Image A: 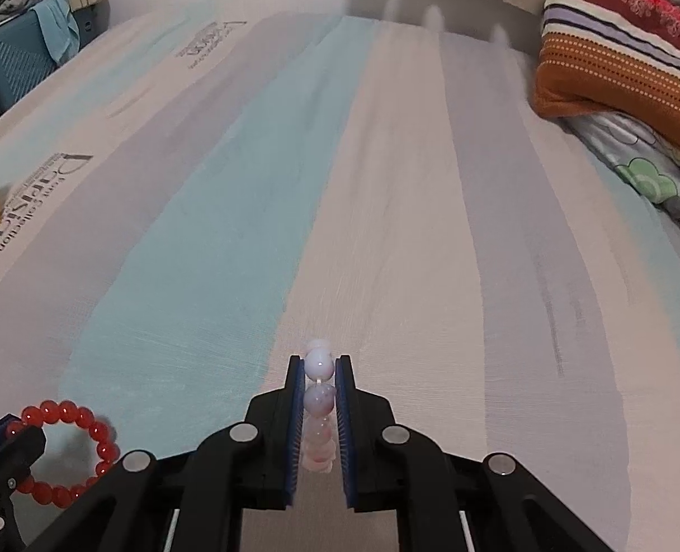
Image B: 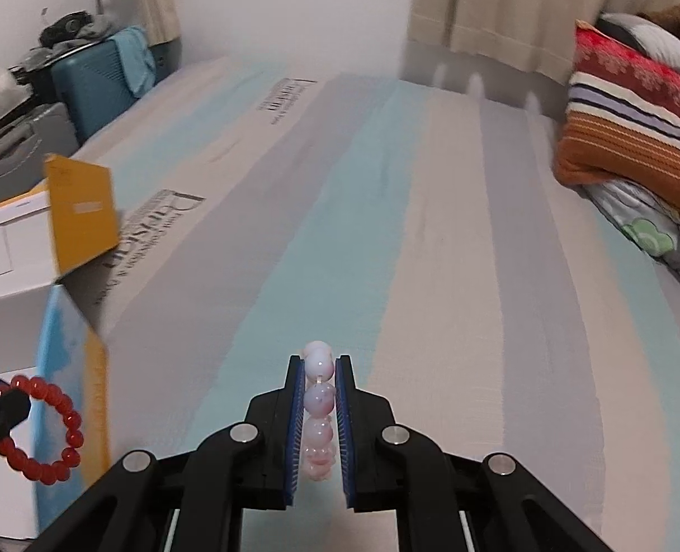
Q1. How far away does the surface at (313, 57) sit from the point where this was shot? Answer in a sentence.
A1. The estimated depth of the surface at (313, 57) from the camera is 97.4 cm.

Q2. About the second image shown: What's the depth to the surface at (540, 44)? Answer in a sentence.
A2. Looking through the camera, the surface at (540, 44) is about 68.8 cm away.

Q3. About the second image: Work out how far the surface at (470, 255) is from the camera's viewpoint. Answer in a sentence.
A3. The camera sees the surface at (470, 255) at a depth of 48.7 cm.

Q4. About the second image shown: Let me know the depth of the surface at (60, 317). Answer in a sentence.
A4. The camera sees the surface at (60, 317) at a depth of 23.3 cm.

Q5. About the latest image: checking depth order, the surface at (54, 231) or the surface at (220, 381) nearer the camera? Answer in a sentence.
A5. Between the surface at (220, 381) and the surface at (54, 231), the nearer to the camera turns out to be the surface at (54, 231).

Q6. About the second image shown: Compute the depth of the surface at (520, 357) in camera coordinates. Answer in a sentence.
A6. By my estimate, the surface at (520, 357) is 36.6 cm from the camera.

